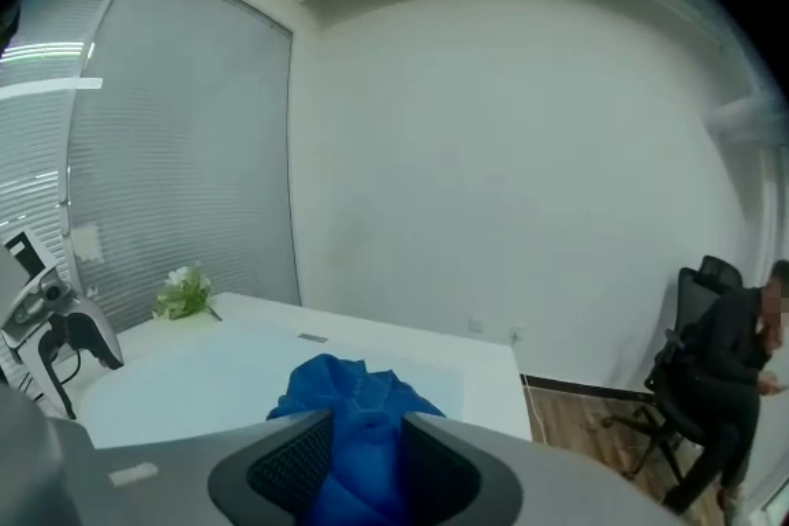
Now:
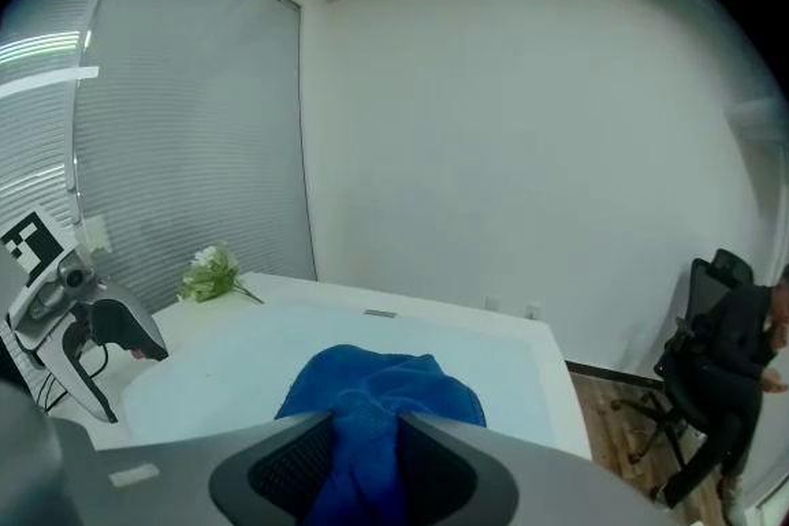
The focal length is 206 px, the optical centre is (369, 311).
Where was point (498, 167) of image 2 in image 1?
[477, 189]
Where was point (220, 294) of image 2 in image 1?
[192, 313]
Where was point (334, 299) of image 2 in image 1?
[292, 322]
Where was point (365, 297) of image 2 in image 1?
[323, 320]
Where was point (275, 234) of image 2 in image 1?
[258, 254]
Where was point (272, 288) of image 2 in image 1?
[240, 309]
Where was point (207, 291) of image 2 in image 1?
[179, 309]
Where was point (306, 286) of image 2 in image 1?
[274, 307]
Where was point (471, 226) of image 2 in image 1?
[451, 248]
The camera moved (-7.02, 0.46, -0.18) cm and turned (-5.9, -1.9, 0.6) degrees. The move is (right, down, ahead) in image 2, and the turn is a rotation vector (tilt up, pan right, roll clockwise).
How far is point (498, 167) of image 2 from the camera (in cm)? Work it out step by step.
Match in image 1: (477, 189)
Lens distortion: too large to triangulate
Depth ≈ 80.9 cm
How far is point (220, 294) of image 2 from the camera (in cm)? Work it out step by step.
Match in image 1: (192, 313)
Lens distortion: too large to triangulate
Depth ≈ 45.3 cm
